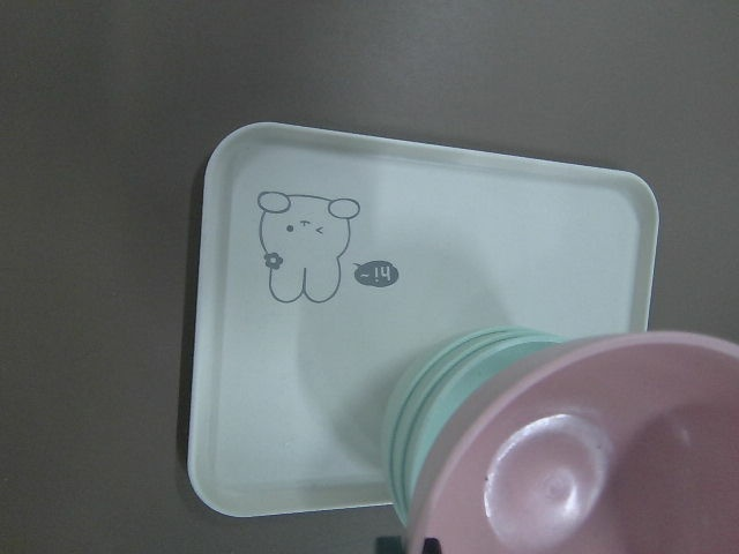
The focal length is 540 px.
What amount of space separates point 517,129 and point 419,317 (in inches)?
5.50

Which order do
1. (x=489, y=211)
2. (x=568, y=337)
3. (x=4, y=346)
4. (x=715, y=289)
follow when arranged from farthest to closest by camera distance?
1. (x=715, y=289)
2. (x=568, y=337)
3. (x=489, y=211)
4. (x=4, y=346)

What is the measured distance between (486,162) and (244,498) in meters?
0.252

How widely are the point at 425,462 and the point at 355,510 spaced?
0.456ft

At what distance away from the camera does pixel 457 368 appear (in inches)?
10.79

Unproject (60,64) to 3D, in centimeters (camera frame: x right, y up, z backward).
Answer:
(-15.5, 10.8, -26.7)

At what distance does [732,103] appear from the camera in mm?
412

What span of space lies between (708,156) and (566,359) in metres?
0.293

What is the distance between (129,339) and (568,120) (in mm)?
308

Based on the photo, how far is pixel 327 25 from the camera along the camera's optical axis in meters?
0.307

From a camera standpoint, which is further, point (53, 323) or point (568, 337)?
point (568, 337)

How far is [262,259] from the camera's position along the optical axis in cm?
30.6

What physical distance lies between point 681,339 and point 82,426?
29.0 centimetres

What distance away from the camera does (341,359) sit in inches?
12.83

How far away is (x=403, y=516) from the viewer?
275 mm

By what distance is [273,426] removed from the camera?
31.6cm

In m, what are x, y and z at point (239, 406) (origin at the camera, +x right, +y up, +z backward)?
(-0.075, -0.073, -0.308)

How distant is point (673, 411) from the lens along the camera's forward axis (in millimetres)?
244

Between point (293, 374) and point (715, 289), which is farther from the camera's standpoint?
point (715, 289)

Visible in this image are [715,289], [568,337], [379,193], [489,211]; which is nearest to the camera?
[379,193]

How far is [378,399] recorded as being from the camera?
1.103ft

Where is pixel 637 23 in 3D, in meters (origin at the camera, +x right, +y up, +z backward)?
(0.189, 0.181, -0.377)
